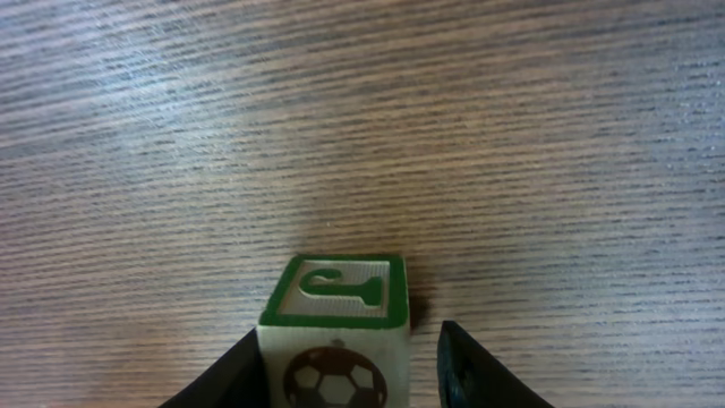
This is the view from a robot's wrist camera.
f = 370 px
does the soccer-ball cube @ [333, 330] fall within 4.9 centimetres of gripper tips Yep.
